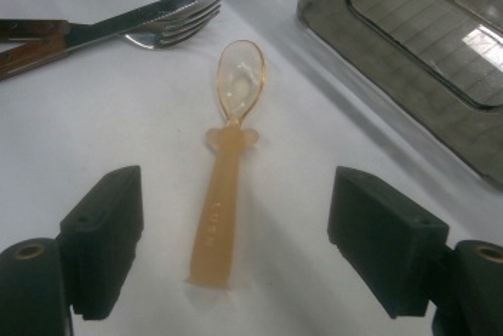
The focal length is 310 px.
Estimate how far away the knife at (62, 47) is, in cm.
19.4
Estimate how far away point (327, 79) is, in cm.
17.6
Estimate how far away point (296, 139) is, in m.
0.165
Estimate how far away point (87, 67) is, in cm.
19.8
